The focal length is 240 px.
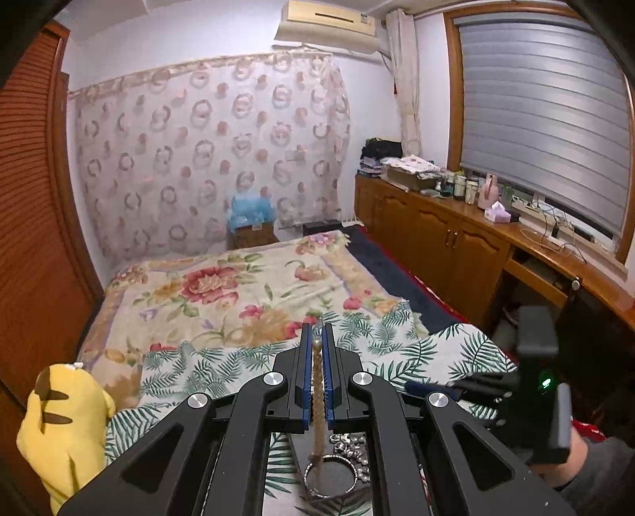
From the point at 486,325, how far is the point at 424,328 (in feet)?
2.82

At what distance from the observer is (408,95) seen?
5.124ft

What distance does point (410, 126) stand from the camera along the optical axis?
1692mm

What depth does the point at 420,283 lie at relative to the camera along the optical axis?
1.02m

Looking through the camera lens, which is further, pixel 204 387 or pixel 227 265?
pixel 227 265

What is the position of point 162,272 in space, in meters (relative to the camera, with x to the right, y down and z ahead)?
(-0.794, 0.009, 1.069)

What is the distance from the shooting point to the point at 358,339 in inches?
27.25

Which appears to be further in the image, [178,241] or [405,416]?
[178,241]

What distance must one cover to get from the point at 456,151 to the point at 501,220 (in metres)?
0.78

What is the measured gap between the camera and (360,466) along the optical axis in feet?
0.68

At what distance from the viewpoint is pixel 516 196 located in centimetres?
118.0

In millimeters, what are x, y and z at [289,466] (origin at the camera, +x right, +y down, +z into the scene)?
(-33, 235, 220)

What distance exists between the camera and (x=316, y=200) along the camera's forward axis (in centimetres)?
206.9

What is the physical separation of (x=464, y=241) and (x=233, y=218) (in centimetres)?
167.2

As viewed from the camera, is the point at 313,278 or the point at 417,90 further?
the point at 417,90

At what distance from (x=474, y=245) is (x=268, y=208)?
1.52m

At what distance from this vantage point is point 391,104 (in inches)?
72.98

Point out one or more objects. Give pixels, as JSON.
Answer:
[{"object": "metal ring", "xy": [331, 474]}]
